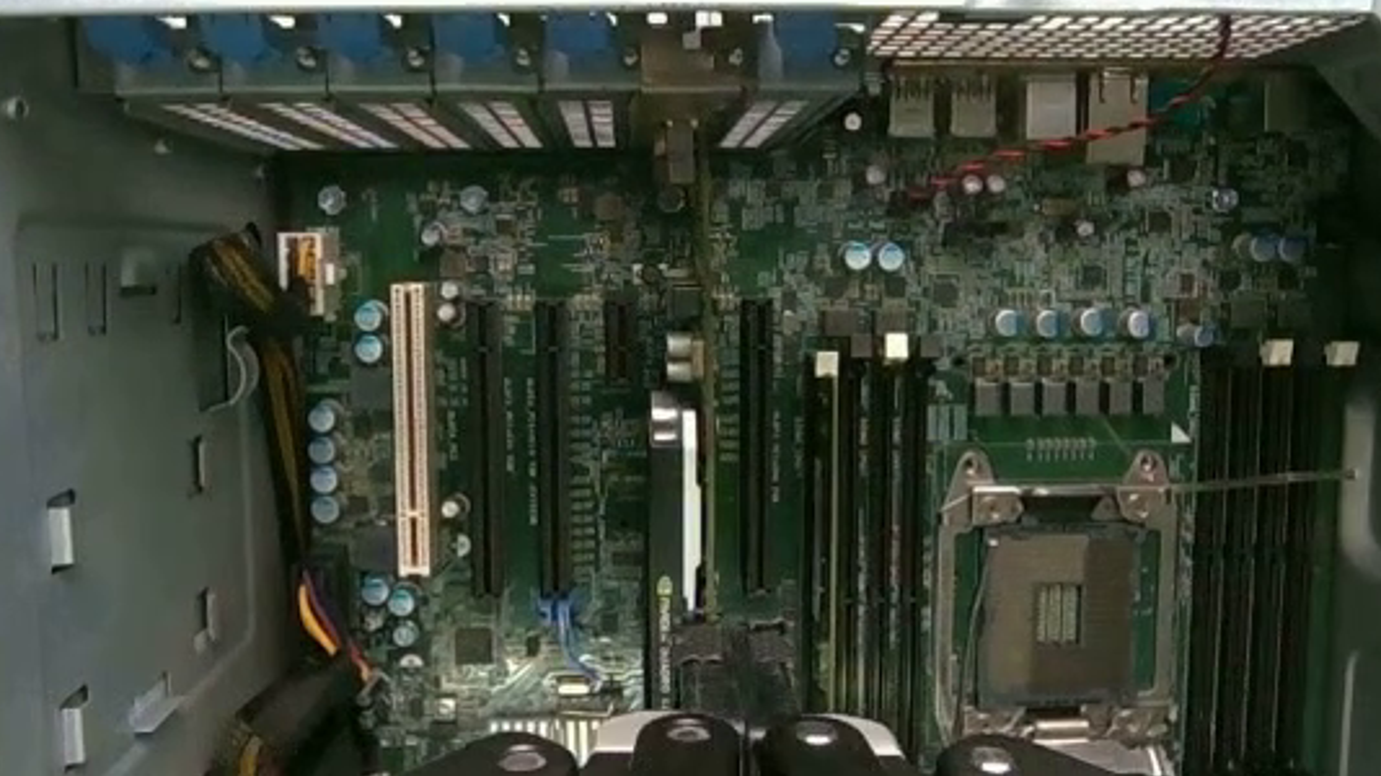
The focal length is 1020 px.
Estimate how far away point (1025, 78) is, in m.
0.280
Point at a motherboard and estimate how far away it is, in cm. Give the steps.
Location: (823, 420)
Opposite edges: (312, 443), (1315, 422)
Span in the image = √((1315 - 312)² + (443 - 422)²) = 1003 px
Physical span ≈ 30.8 cm
Distance from the camera = focal length · physical span / span in the image = 1020 · 30.8 / 1003 = 31.3 cm
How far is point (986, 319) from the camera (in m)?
0.312
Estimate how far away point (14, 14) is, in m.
0.151
